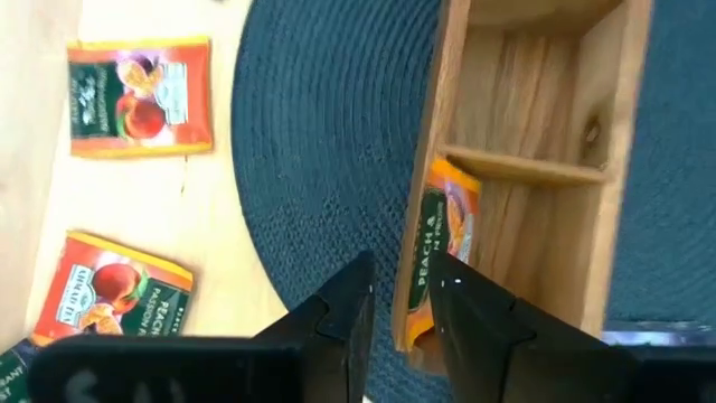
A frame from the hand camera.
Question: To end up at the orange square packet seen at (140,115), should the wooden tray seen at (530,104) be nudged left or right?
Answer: left

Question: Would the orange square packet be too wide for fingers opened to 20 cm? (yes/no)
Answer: no

